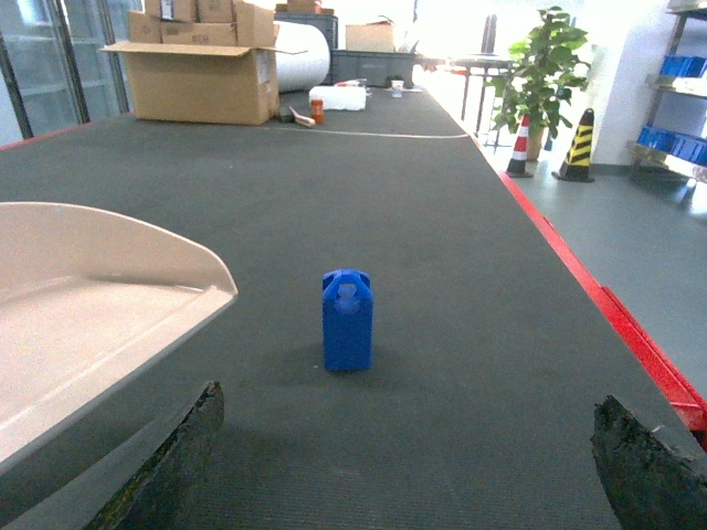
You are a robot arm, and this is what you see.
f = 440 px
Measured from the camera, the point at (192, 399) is 8.9 cm away.
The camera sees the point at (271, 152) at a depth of 118.9 cm.
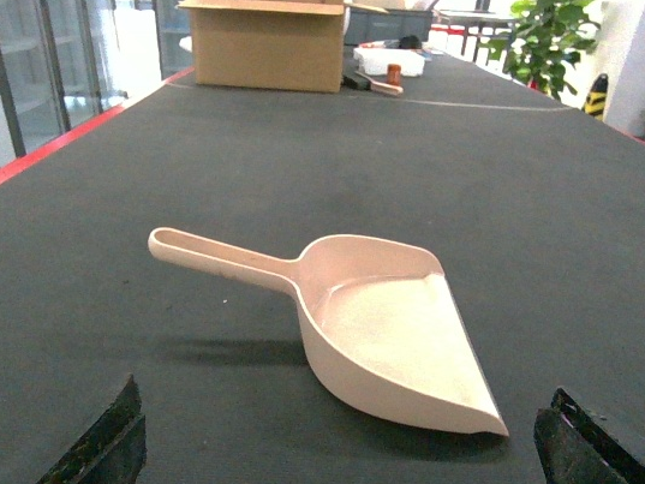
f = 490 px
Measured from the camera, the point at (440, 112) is 138.5 cm away.
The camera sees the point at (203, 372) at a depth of 38.8 cm.
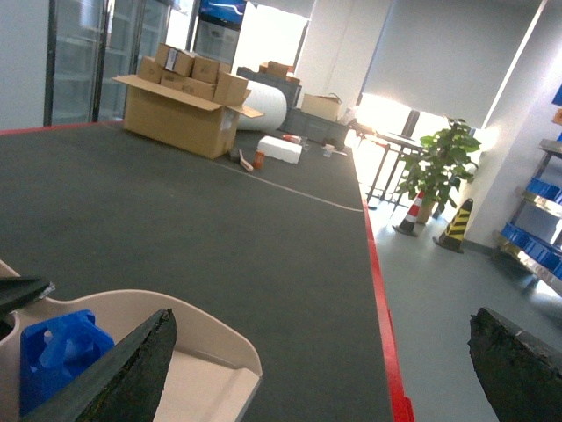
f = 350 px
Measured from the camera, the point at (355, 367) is 62.8 cm away.
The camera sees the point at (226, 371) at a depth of 33.9 cm.
